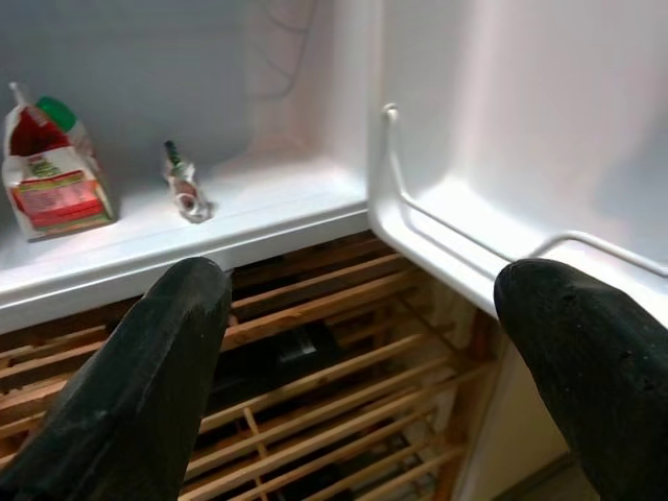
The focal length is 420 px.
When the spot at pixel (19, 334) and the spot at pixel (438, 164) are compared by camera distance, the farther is the spot at pixel (19, 334).
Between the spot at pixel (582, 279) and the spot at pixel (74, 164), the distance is 0.370 m.
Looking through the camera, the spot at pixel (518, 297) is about 0.091 m away.
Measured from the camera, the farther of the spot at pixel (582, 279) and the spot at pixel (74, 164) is the spot at pixel (74, 164).
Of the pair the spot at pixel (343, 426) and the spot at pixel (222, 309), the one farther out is the spot at pixel (343, 426).
